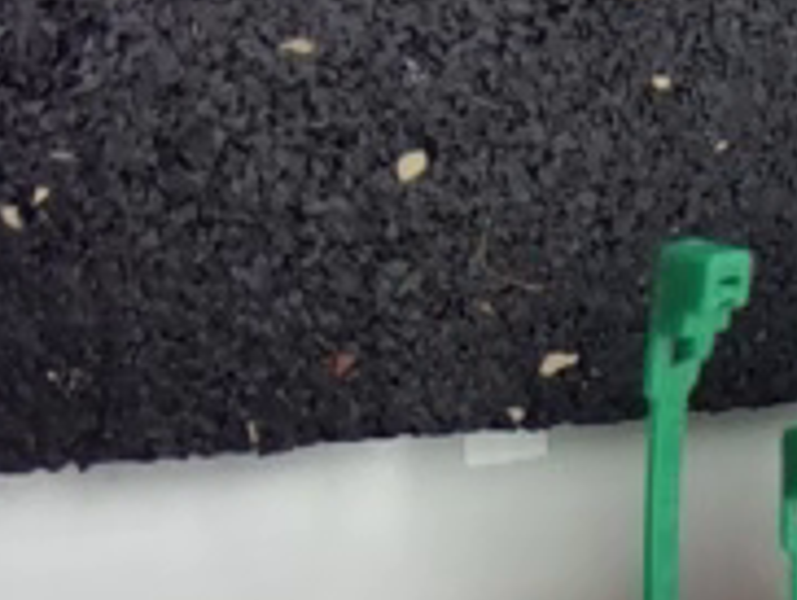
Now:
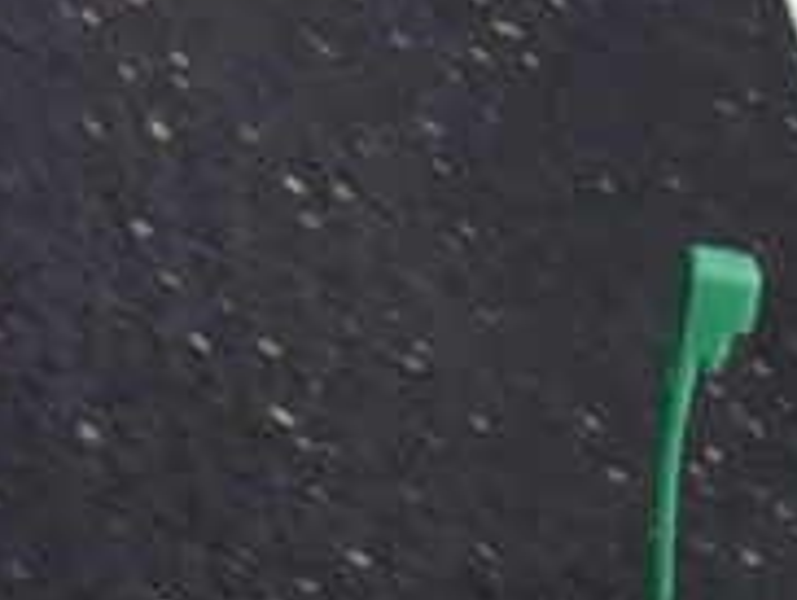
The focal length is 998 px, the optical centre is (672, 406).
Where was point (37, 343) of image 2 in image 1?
out of view
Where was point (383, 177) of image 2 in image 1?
out of view
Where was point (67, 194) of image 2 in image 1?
out of view
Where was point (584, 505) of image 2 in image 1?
out of view
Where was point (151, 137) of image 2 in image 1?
out of view
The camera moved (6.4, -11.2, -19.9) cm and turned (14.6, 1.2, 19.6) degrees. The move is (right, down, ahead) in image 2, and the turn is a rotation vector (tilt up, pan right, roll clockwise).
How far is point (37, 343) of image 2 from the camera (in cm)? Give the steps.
In image 1: out of view, so can't triangulate
Depth ≈ 29.3 cm
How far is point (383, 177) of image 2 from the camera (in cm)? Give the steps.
In image 1: out of view, so can't triangulate
Depth ≈ 38.1 cm
